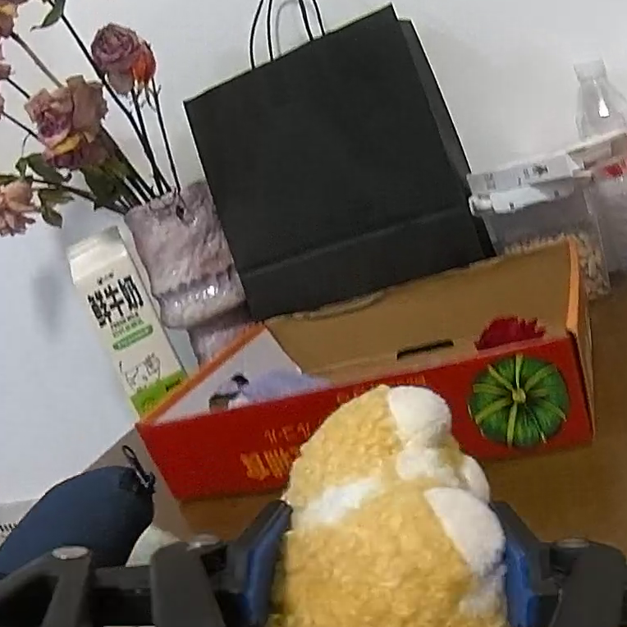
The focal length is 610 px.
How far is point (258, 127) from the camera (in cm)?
57.4
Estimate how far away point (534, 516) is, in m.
0.307
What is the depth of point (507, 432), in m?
0.357
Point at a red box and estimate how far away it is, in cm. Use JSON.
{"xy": [411, 332], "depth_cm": 60.0}
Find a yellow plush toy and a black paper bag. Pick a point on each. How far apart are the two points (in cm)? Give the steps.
Yellow plush toy: pixel (388, 588), depth ≈ 9.6 cm
Black paper bag: pixel (334, 162), depth ≈ 56.7 cm
Gap in the image plane ≈ 24.4 cm
Depth gap = 56.7 − 9.6 = 47.1 cm
Total distance = √(gap in the image plane² + depth gap²) = √(24.4² + 47.1²) = 53.0 cm
